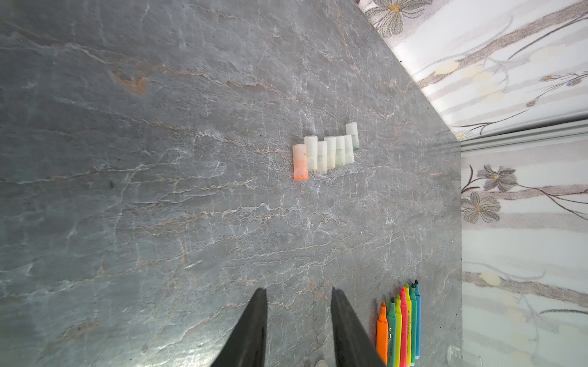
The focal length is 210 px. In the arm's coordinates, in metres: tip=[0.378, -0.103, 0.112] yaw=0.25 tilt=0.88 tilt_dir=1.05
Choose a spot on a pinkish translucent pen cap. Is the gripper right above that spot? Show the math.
Pinkish translucent pen cap: pixel (299, 149)
Spot straight below the gripper: (218, 258)
Offset right in the picture ≈ 0.075 m
Offset up in the picture ≈ 0.097 m
Picture right, in the arm's axes = (cos(yaw), sin(yaw)) = (cos(0.25), sin(0.25)) = (0.969, 0.247)
Picture up, in the arm's axes = (-sin(yaw), cos(yaw)) = (-0.247, 0.969)
Move = offset right * picture right + offset up * picture up = 0.075 * (0.969, 0.247) + 0.097 * (-0.247, 0.969) = (0.049, 0.113) m
New position = tip + move = (0.378, -0.103) + (0.049, 0.113) = (0.427, 0.010) m
Length of the move = sqrt(0.049^2 + 0.113^2) = 0.123 m
Lined up (within 0.02 m)? 0.123 >= 0.02, so no
